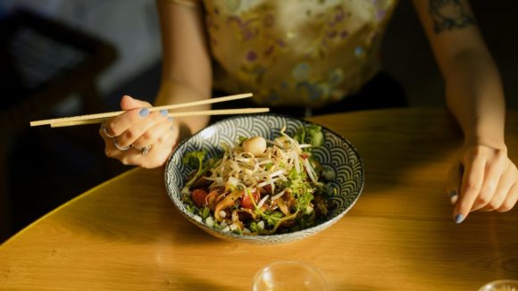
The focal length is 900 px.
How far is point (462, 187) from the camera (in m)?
0.85
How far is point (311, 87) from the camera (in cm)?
115.3
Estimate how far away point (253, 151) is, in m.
0.91
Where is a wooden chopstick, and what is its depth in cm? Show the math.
Location: (150, 109)
Endpoints: (30, 125), (252, 95)
Size in the image = sqrt((252 - 30)^2 + (125 - 95)^2) = 224 px
Actual size: about 21.5 cm
Depth = focal length * actual size / size in the image = 900 * 21.5 / 224 = 86.4 cm
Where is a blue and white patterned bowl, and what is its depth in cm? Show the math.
Location: (269, 129)
Endpoints: (169, 160), (362, 176)
Size in the image = sqrt((362 - 169)^2 + (176 - 160)^2) = 194 px
Actual size: about 20.5 cm
Depth = focal length * actual size / size in the image = 900 * 20.5 / 194 = 95.1 cm
